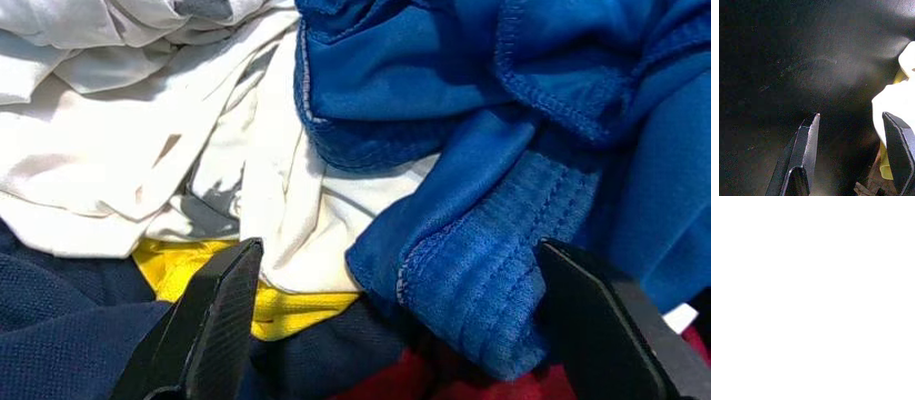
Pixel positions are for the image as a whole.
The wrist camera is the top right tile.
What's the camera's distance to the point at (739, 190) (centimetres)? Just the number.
10.5
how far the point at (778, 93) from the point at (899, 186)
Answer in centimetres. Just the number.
7.4
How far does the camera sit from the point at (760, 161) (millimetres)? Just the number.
106
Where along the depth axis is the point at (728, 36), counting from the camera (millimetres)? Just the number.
61
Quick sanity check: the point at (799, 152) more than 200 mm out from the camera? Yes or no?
No.
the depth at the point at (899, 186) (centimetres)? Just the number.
7.4
